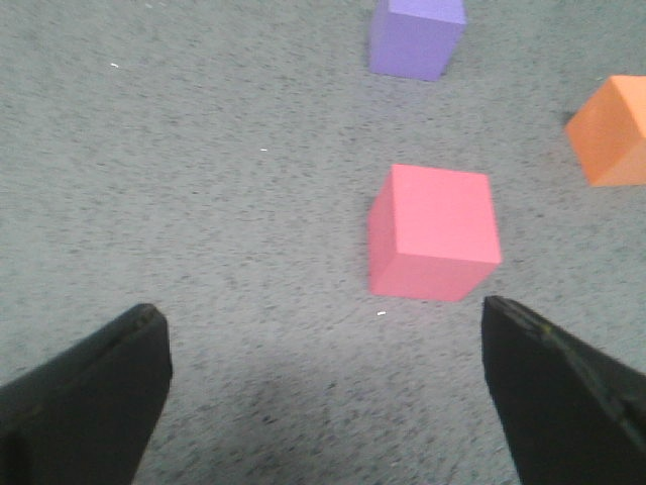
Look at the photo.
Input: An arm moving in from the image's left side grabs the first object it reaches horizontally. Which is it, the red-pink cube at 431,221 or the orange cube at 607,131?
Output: the red-pink cube
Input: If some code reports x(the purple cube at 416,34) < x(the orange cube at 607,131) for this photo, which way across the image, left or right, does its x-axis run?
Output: right
